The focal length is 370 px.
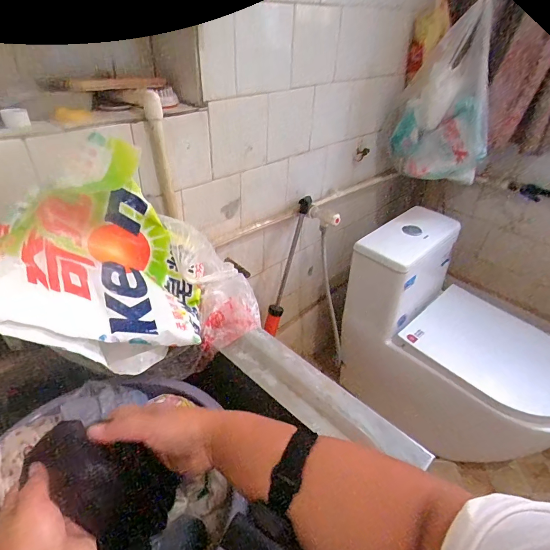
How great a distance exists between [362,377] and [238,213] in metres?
0.731

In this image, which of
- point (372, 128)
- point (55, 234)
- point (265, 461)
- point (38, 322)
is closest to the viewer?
point (265, 461)

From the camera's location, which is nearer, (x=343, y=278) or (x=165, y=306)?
(x=165, y=306)

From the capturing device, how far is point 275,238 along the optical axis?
0.978 metres

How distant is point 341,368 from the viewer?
1.277 m

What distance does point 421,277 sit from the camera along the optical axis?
3.403ft

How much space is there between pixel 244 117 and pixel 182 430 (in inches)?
23.42

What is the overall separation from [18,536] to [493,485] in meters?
1.278

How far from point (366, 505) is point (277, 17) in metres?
0.753

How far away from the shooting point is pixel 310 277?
3.857 ft

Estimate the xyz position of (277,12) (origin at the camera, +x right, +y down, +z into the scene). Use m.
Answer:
(0.005, -0.465, 0.658)

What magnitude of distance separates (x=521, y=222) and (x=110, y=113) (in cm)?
117.3

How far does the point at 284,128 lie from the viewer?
0.812 m

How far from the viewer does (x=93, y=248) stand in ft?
1.725

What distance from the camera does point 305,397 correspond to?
1.597 ft

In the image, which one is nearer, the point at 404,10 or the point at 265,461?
the point at 265,461

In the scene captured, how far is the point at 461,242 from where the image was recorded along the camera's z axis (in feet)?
4.830

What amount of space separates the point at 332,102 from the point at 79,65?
51.4 centimetres

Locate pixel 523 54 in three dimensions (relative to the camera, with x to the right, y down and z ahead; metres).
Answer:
(0.522, -0.463, 0.759)

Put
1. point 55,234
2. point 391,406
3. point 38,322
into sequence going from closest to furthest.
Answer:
point 38,322 → point 55,234 → point 391,406

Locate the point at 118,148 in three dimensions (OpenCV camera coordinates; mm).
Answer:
(-206, -167, 494)

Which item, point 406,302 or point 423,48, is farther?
point 406,302

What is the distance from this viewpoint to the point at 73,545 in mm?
311
